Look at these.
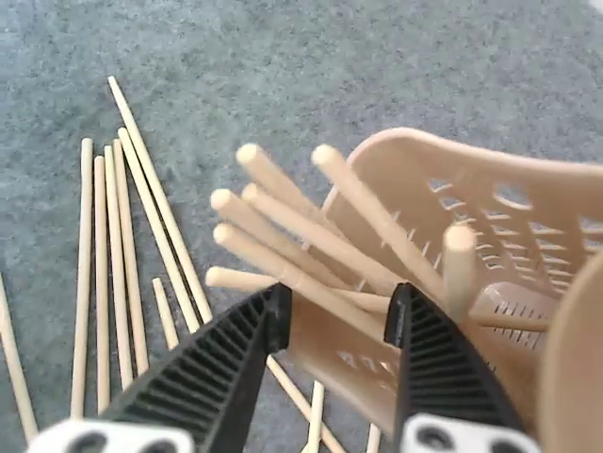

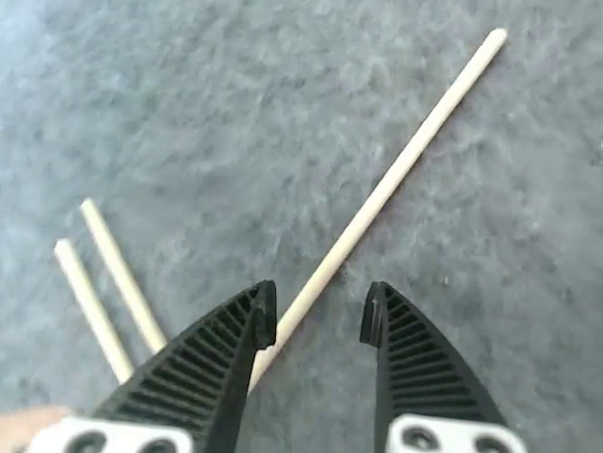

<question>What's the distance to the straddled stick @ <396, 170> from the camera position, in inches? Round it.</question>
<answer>6</answer>
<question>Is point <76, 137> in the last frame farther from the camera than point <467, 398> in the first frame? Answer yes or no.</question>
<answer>Yes</answer>
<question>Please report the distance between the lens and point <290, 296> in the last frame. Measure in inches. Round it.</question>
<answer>6</answer>
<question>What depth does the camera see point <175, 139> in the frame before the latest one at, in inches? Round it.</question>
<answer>10</answer>
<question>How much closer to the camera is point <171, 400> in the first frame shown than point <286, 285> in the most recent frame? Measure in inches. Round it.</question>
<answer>3</answer>
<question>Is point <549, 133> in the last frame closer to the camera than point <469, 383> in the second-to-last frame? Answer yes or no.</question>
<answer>No</answer>
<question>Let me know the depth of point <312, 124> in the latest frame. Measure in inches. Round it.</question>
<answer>6</answer>
